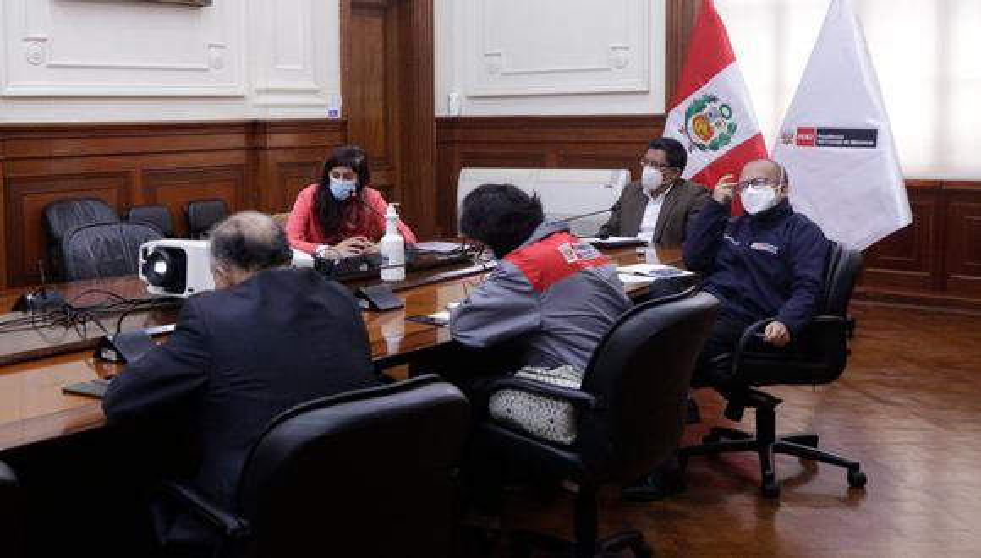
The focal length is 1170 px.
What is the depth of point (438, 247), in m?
4.730
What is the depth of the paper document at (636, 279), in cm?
412.1
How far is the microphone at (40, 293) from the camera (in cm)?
347.1
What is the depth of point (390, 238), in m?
4.043
